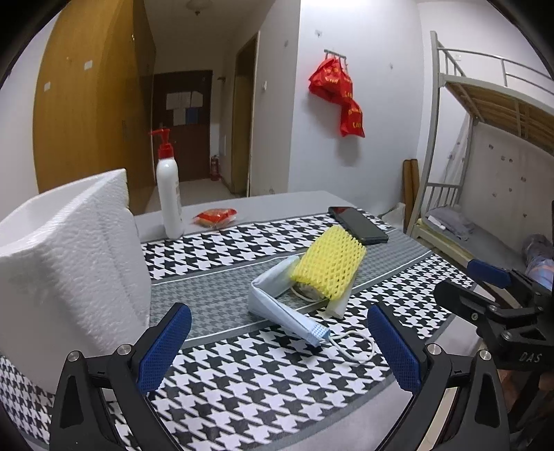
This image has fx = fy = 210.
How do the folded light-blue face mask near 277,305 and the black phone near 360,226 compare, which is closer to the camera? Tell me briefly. Closer: the folded light-blue face mask
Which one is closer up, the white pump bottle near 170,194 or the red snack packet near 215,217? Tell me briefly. The white pump bottle, by the look of it.
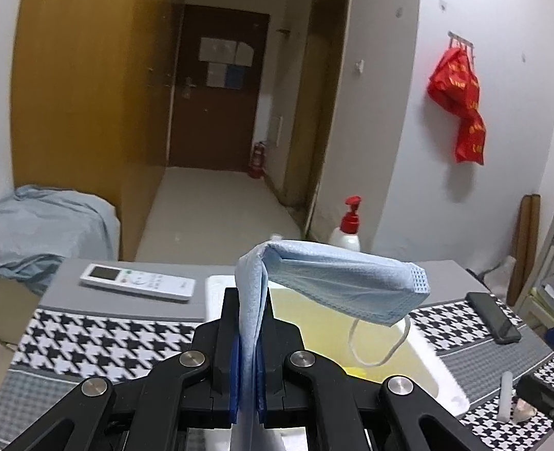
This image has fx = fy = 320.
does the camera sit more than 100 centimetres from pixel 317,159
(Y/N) Y.
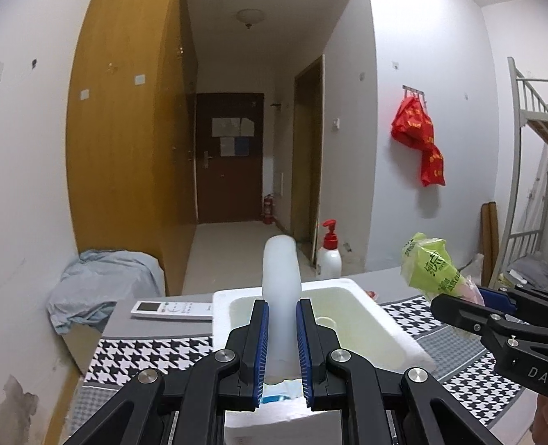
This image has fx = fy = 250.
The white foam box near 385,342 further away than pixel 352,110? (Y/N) N.
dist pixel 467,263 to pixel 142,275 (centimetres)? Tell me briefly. About 245.2 centimetres, straight-line.
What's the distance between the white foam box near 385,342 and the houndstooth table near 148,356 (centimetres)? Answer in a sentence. I get 37.5 centimetres.
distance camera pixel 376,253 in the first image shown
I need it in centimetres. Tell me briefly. Maybe 36.3 centimetres.
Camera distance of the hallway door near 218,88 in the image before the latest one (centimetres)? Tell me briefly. About 350.0 centimetres from the camera.
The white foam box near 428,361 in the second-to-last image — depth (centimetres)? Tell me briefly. Estimated at 21.1 centimetres.
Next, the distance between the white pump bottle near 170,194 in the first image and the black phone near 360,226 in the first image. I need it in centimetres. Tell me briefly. 38.0 centimetres
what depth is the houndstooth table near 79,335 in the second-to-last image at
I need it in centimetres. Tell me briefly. 35.1 centimetres.
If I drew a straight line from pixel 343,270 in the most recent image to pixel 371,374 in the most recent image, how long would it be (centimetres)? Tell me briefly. Somewhere around 191.0 centimetres.
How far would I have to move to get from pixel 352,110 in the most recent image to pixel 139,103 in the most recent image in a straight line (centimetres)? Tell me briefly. ~137.1 centimetres
